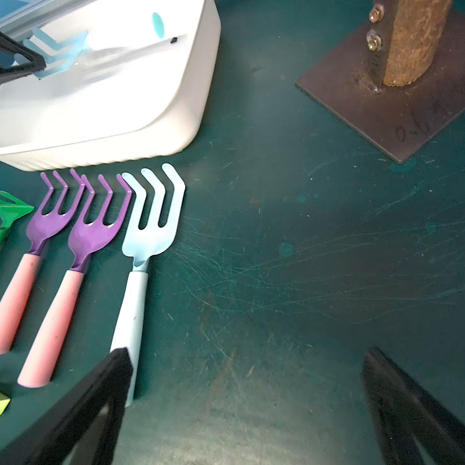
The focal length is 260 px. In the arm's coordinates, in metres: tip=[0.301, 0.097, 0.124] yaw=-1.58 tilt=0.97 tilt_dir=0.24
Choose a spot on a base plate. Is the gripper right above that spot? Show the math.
Base plate: pixel (399, 117)
Where the gripper would land: (293, 366)
Offset right in the picture ≈ 0.113 m
Offset up in the picture ≈ 0.190 m
Picture right, in the arm's axes = (cos(yaw), sin(yaw)) = (cos(-1.58), sin(-1.58)) = (-0.009, -1.000)
Picture up, in the arm's axes = (-sin(yaw), cos(yaw)) = (1.000, -0.009)
Move = offset right × picture right + offset up × picture up = 0.113 × (-0.009, -1.000) + 0.190 × (1.000, -0.009) = (0.189, -0.115) m
Target = tip + move = (0.301, 0.097) + (0.189, -0.115) = (0.490, -0.018) m
Distance to move = √(0.189² + (-0.115)²) = 0.221 m
Lined up (within 0.02 m)? 0.221 ≥ 0.02, so no
